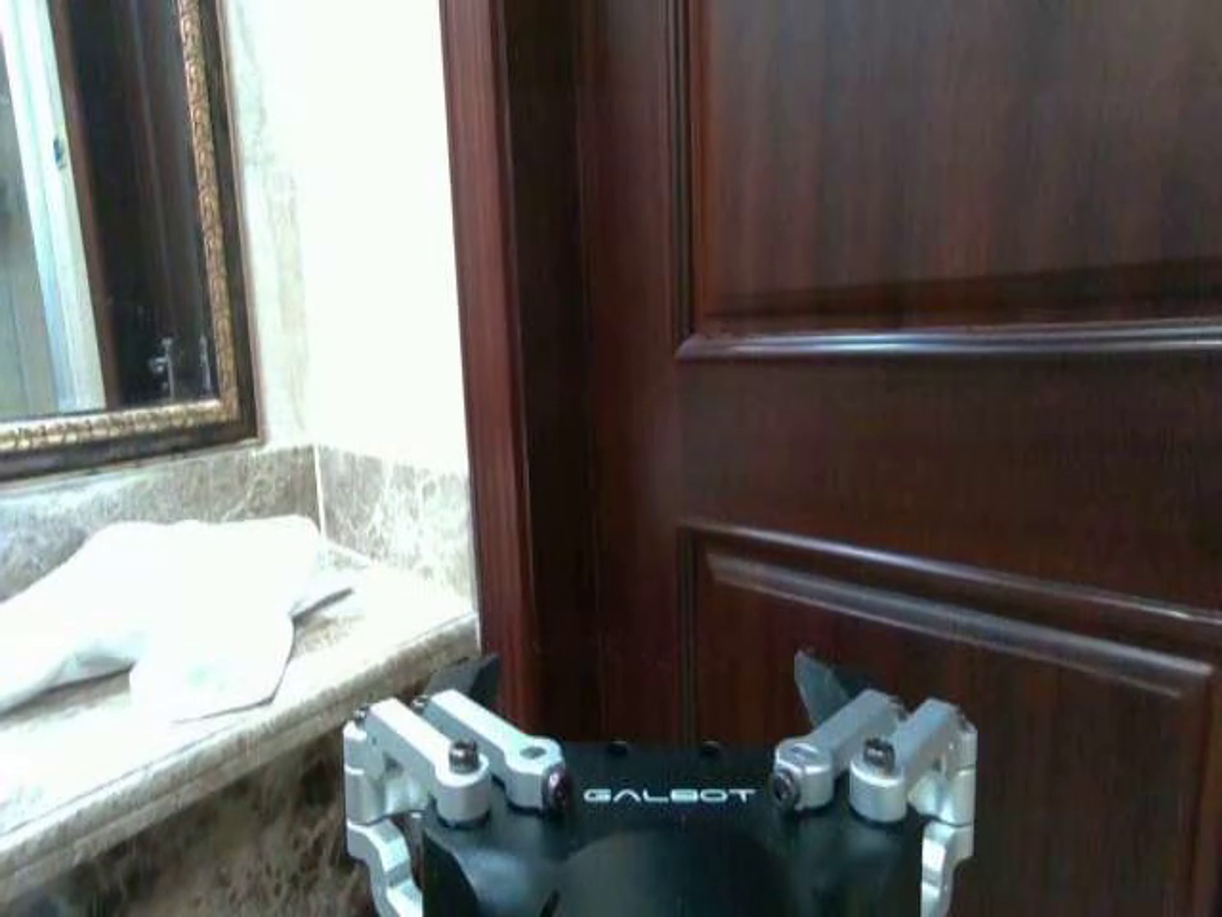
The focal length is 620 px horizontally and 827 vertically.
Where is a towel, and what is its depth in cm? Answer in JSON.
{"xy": [163, 610], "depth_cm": 58.9}
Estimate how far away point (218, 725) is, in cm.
53.0
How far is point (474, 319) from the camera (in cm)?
64.4
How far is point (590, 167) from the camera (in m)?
0.67
